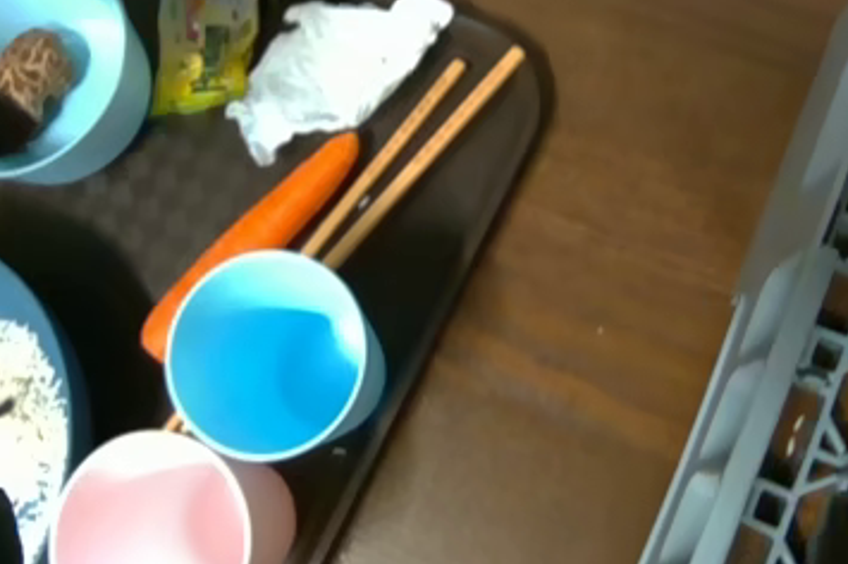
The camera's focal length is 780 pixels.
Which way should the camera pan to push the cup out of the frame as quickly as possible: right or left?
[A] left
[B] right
[B]

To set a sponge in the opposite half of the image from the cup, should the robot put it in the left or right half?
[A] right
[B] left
[A]

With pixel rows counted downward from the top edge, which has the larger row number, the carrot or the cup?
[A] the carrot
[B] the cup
[B]

